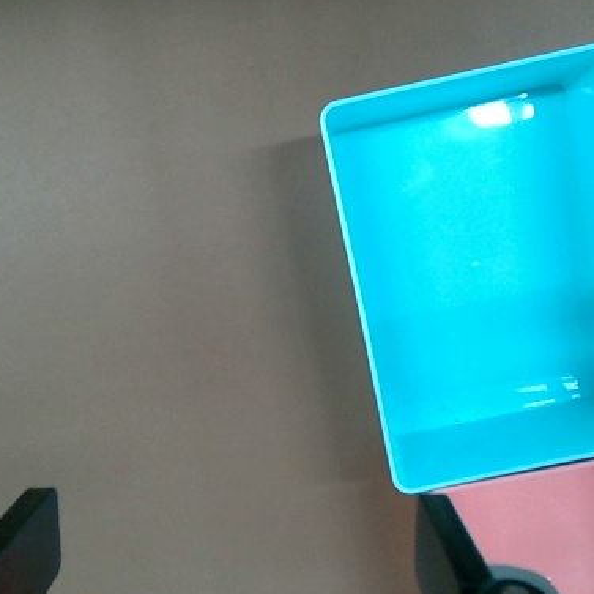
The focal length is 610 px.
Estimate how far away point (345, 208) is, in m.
0.573
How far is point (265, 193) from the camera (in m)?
0.575
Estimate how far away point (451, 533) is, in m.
0.126
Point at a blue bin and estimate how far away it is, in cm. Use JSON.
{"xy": [493, 188], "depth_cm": 56.8}
